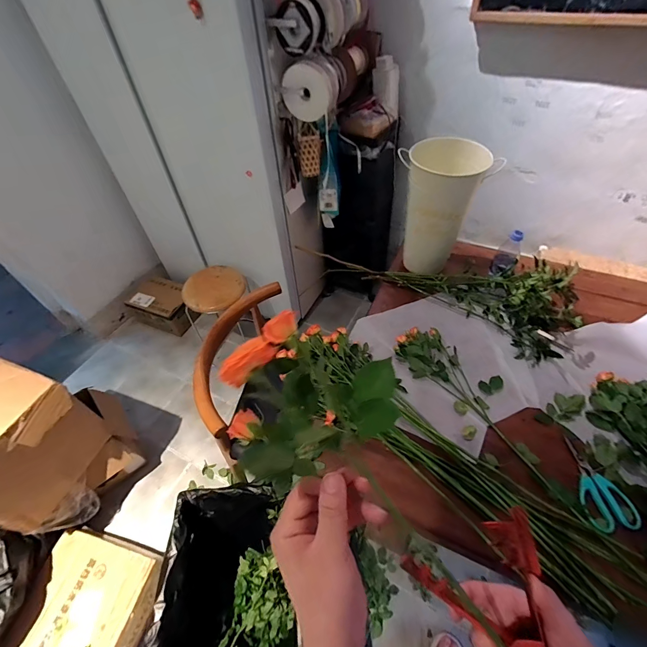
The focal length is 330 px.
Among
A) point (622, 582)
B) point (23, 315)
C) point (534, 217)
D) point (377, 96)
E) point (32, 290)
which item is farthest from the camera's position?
point (23, 315)

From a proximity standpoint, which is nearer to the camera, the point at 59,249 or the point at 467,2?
the point at 467,2

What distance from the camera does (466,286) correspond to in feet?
3.266

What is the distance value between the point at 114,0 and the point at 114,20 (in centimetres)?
5.6

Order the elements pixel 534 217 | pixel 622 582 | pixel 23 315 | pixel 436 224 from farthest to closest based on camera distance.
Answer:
pixel 23 315
pixel 534 217
pixel 436 224
pixel 622 582

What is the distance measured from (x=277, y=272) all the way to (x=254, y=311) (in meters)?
0.486

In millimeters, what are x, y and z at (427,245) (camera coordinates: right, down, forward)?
(305, -230, 983)

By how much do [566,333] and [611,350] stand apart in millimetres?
107

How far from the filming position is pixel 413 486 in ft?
2.125

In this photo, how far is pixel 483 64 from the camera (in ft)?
4.084

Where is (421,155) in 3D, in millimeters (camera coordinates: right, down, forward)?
(287, -493, 979)

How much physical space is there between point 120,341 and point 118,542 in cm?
108.4

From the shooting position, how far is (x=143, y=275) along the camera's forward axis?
1.981m

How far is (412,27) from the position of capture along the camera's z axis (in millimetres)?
1273

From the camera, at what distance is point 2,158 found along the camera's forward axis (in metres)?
1.474

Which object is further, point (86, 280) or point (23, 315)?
point (23, 315)

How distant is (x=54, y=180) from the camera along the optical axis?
65.00 inches

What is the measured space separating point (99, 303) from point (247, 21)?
1.597 metres

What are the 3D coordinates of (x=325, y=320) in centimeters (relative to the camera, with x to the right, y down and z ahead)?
(1.2, -1.9, 187.3)

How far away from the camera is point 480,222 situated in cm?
171.9

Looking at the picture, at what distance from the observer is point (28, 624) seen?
1.014 metres

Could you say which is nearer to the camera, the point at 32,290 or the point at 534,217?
the point at 534,217

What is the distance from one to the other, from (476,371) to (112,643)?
1.304 metres
